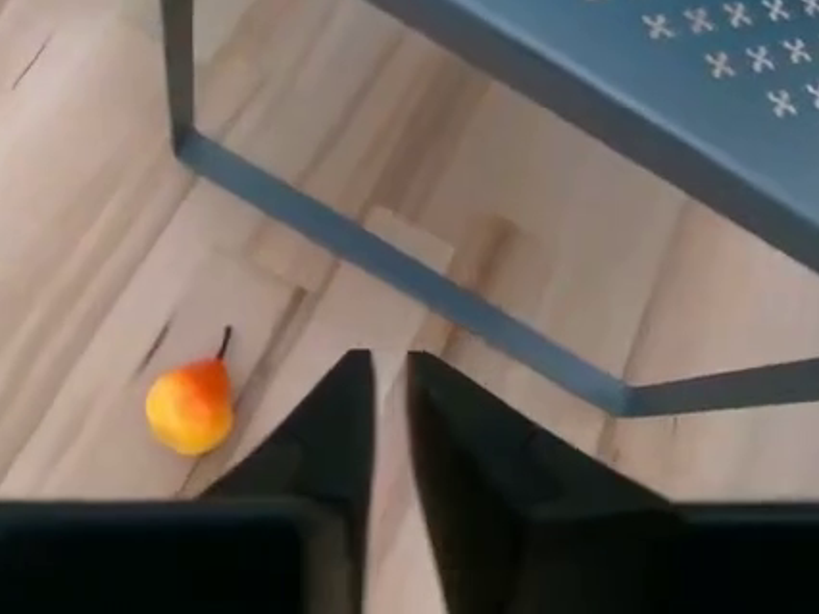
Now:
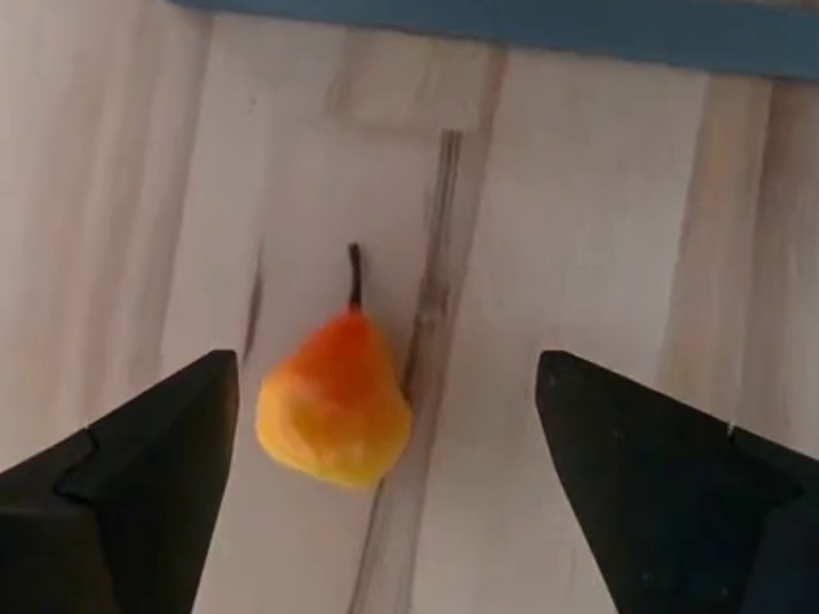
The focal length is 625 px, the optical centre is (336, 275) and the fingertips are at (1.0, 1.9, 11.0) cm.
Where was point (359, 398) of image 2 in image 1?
[212, 400]
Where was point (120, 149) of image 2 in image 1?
[113, 222]
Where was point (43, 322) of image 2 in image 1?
[14, 303]
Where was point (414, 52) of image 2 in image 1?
[295, 240]
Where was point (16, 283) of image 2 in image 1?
[7, 272]
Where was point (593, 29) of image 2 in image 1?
[383, 265]
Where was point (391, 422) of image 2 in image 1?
[223, 419]
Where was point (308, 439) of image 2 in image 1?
[178, 413]
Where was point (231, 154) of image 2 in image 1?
[179, 252]
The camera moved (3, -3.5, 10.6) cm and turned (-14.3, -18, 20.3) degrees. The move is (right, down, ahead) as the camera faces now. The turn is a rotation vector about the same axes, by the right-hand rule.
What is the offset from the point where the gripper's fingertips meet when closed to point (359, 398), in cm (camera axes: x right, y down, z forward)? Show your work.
Match in image 1: (212, 400)
Lens distortion: small
Corrected for the turn = (212, 400) rotated by (14.3, 18, -20.3) degrees = (430, 244)
Parallax in y = 244 - 398 = -154 px
Pixels from centre = 244 - 275 = -31 px
Depth = (focal length · move down - pixels from centre · move ahead) / parallax = (625 · (-3.5) - (-31) · 10.6) / (-154) = (-2187.5 - (-328.6)) / (-154) = -1858.9 / (-154) = 12.1 cm
Right of the camera = (x - centre x) · depth / focal length = (359 - 336) · 12.1 / 625 = 0.4 cm
Down from the camera = (y - centre y) · depth / focal length = (398 - 275) · 12.1 / 625 = 2.4 cm
Offset = (right, down, depth) - fingertips = (0.4, 2.4, 12.1) - (1.0, 1.9, 11.0) = (-0.6, 0.5, 1.1) cm
Between the fingers? maybe
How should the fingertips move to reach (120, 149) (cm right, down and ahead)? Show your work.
Match in image 1: (113, 222)
Lens distortion: small
Corrected for the turn = (113, 222) rotated by (14.3, 18, -20.3) degrees = (279, 115)
Parallax in x = 279 - 120 = 159 px
Pixels from centre = 279 - 336 = -57 px
Depth = (focal length · move right - pixels from centre · move ahead) / parallax = (625 · 3 - (-57) · 10.6) / 159 = (1875 - (-604.2)) / 159 = 2479.2 / 159 = 15.6 cm
Right of the camera = (x - centre x) · depth / focal length = (120 - 336) · 15.6 / 625 = -5.4 cm
Down from the camera = (y - centre y) · depth / focal length = (149 - 275) · 15.6 / 625 = -3.1 cm
Offset = (right, down, depth) - fingertips = (-5.4, -3.1, 15.6) - (1.0, 1.9, 11.0) = (-6.4, -5.0, 4.6) cm
Between the fingers? no
